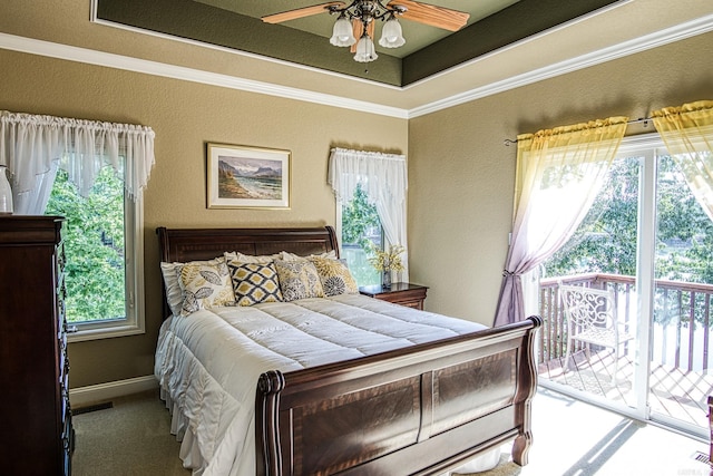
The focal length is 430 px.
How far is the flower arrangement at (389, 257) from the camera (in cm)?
461.3
